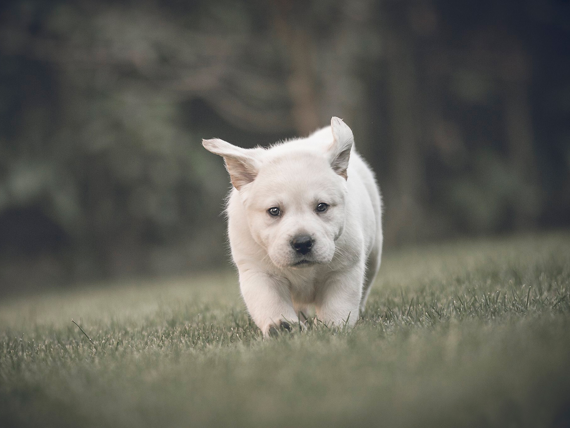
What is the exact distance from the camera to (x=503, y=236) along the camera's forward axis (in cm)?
1142

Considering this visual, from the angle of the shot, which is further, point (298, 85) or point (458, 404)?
point (298, 85)

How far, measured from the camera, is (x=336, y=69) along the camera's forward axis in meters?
11.0

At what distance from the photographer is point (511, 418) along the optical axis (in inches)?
77.4

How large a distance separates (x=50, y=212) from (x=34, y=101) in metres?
2.89

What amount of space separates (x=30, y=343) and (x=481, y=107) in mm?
12931

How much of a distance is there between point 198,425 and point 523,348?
143cm

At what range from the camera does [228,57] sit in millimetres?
10985

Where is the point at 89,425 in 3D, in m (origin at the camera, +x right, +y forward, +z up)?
(-0.75, 2.17, -0.81)

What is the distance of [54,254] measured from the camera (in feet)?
44.2

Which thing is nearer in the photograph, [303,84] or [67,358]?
[67,358]

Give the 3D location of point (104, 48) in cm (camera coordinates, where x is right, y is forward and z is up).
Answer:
(-338, 1066, 310)

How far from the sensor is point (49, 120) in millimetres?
12902

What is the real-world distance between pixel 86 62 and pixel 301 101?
4.21m

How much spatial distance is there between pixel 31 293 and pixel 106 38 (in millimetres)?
5265

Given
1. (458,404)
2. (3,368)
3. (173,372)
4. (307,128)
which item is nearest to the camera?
(458,404)

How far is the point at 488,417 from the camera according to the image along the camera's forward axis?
1.96m

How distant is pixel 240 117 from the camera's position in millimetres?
11631

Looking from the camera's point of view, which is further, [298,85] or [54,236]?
[54,236]

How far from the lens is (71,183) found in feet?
38.0

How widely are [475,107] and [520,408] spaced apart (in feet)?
44.6

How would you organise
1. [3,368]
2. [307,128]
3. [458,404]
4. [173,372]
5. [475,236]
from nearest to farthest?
[458,404], [173,372], [3,368], [307,128], [475,236]

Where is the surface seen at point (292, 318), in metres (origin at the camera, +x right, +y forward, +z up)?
(0.04, 3.63, -0.66)
